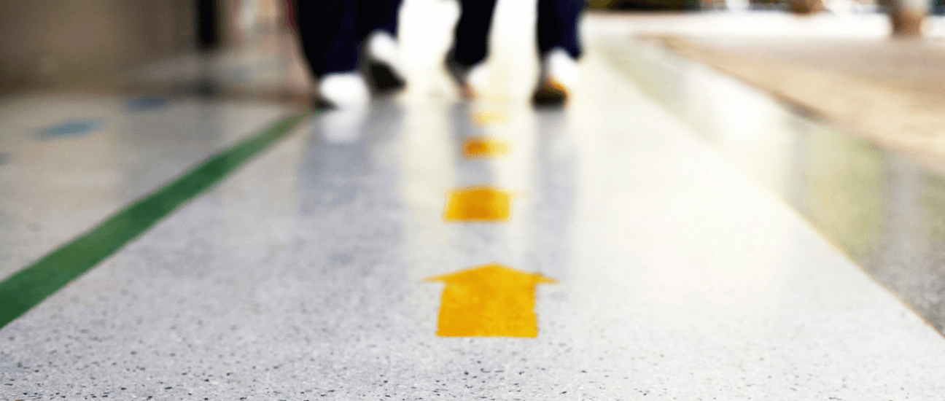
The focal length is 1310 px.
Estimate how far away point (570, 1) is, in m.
3.41
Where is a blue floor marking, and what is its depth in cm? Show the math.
Position in the image: (71, 127)
Edges: (36, 133), (104, 122)
Apparent span = √((104 − 36)² + (133 − 122)²) = 69 px
True span ≈ 16.0 cm
Distance = focal length × true span / apparent span = 1310 × 16.0 / 69 = 303.8 cm
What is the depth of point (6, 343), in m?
1.82
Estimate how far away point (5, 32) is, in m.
3.75
